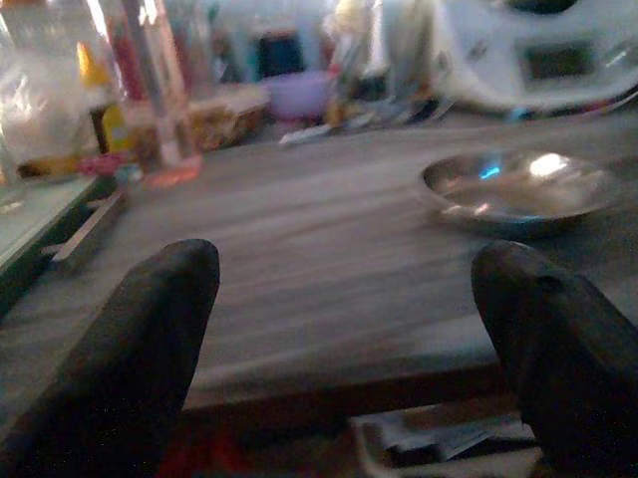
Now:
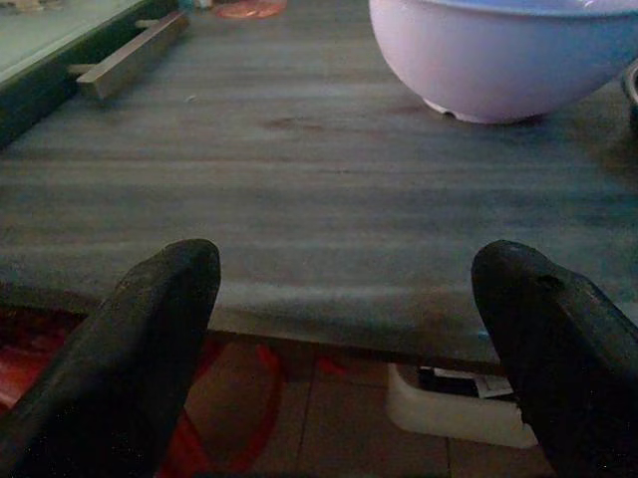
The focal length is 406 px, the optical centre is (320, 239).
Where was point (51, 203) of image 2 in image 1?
[50, 351]
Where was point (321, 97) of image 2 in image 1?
[240, 234]
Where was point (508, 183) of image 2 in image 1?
[372, 268]
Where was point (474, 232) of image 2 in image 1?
[351, 304]
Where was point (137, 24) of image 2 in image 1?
[88, 205]
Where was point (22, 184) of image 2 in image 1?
[22, 343]
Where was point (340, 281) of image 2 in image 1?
[268, 353]
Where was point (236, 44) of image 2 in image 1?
[170, 205]
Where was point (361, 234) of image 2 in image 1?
[278, 322]
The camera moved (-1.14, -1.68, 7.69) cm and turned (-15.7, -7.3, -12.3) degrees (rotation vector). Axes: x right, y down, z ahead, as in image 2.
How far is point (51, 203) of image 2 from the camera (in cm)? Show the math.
Same point in image 1: (50, 351)
Lens distortion: small
With the camera's turn undone = (50, 351) rotated by (15.7, 7.3, 12.3) degrees = (118, 185)
Disparity in x = 118 − 51 = 67 px
Pixels from centre = 118 − 320 = -202 px
Depth = (focal length × move right − pixels from centre × move ahead) ÷ disparity = (406 × (-1.14) − (-202) × 7.69) ÷ 67 = (-462.84 − (-1553.38)) ÷ 67 = 1090.54 ÷ 67 = 16.3 cm
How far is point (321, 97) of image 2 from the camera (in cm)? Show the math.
Same point in image 1: (240, 234)
Lens distortion: small
With the camera's turn undone = (240, 234) rotated by (15.7, 7.3, 12.3) degrees = (305, 109)
Disparity in x = 305 − 321 = -16 px
Pixels from centre = 305 − 320 = -15 px
Depth = (focal length × move right − pixels from centre × move ahead) ÷ disparity = (406 × (-1.14) − (-15) × 7.69) ÷ (-16) = (-462.84 − (-115.35)) ÷ (-16) = -347.49 ÷ (-16) = 21.7 cm
